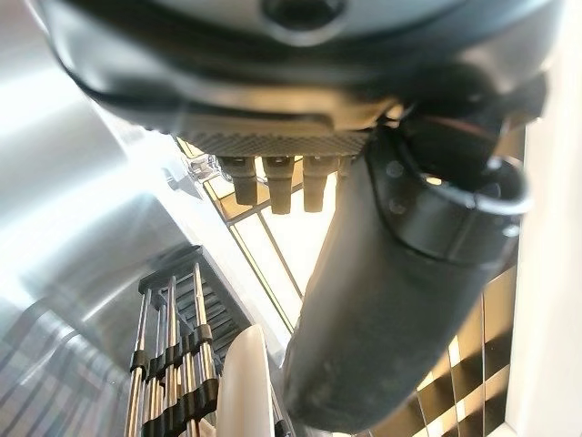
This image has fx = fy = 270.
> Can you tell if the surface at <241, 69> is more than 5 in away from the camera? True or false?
false
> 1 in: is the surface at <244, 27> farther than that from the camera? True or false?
true
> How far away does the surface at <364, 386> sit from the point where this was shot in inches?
3.3
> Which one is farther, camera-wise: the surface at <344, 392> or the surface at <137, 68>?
surface at <344, 392>
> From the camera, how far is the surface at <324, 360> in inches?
3.4
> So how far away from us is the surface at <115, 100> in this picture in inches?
2.8
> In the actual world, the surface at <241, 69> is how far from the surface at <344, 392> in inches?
3.8
